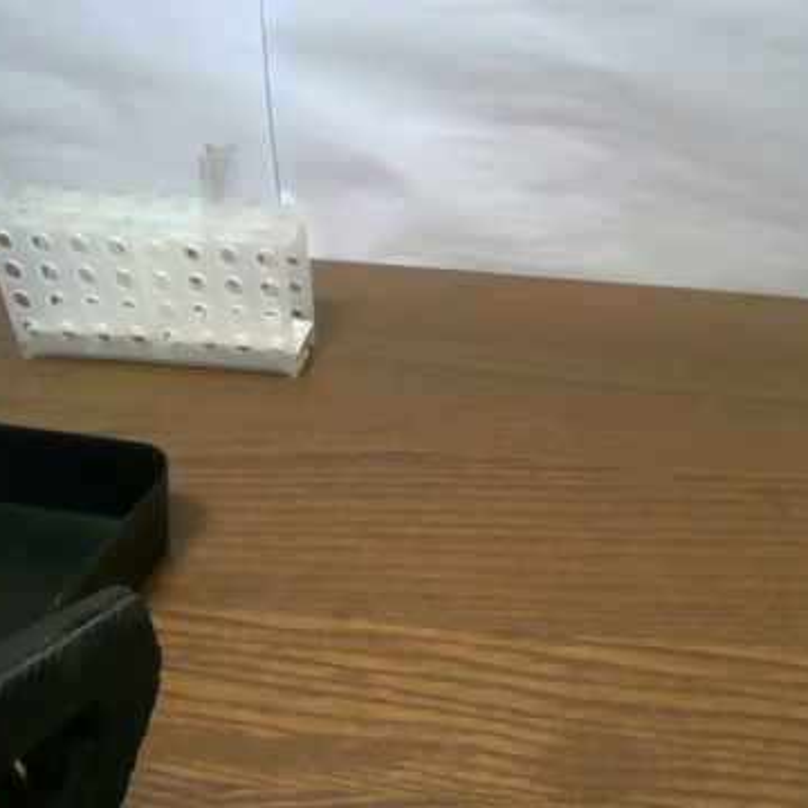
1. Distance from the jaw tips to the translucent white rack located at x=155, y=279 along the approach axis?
Approximately 0.343 m.
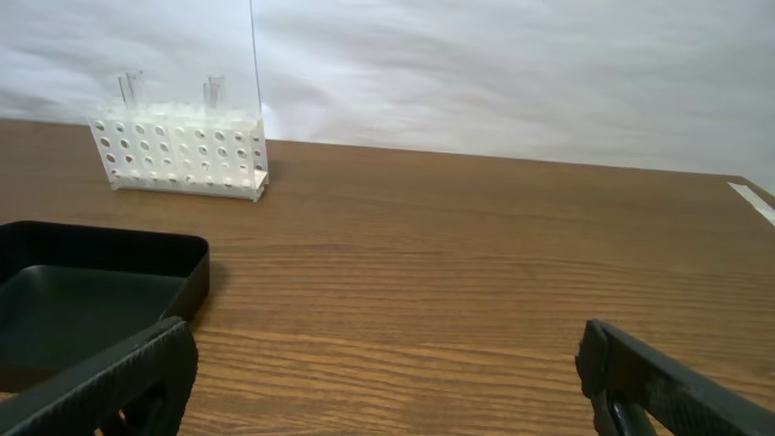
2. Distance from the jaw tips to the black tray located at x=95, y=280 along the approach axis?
Approximately 0.198 m.
